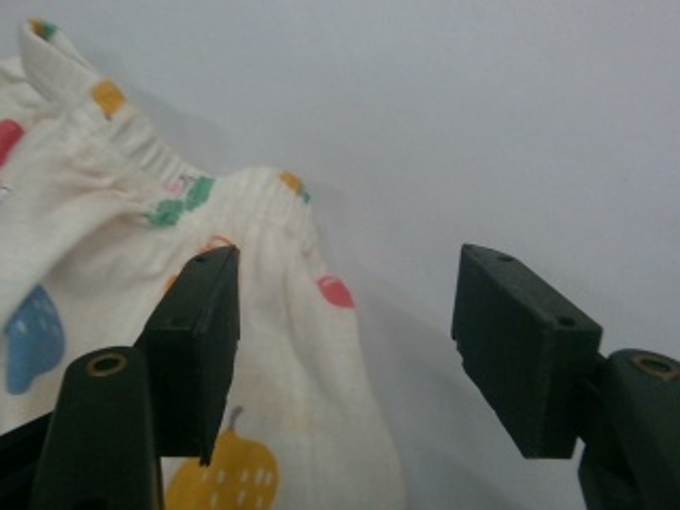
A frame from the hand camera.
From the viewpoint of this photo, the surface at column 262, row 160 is 16.5 centimetres away.
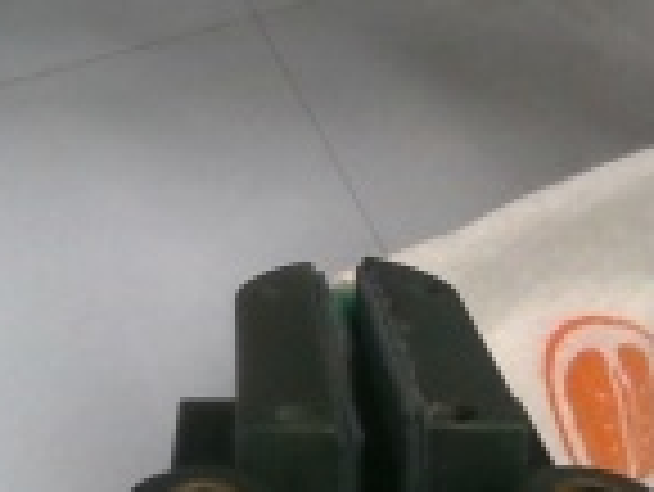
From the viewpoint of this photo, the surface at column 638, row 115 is 19.0 centimetres away.
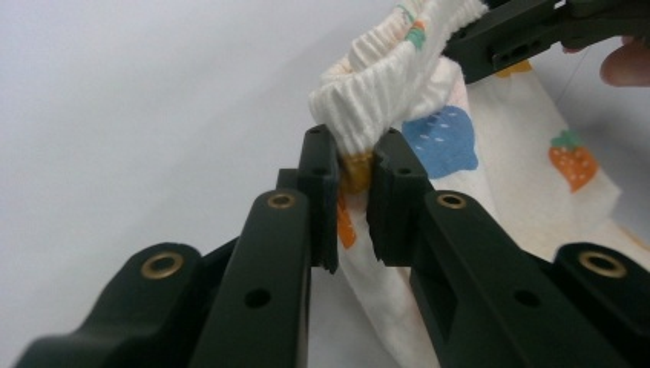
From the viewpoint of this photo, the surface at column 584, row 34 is 11.1 centimetres away.
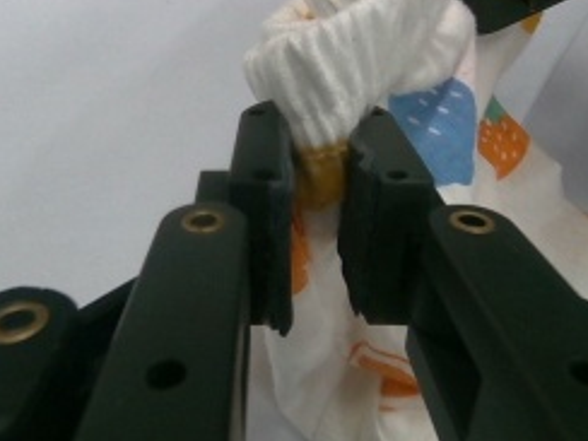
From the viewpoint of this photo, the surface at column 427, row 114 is 11.2 centimetres away.
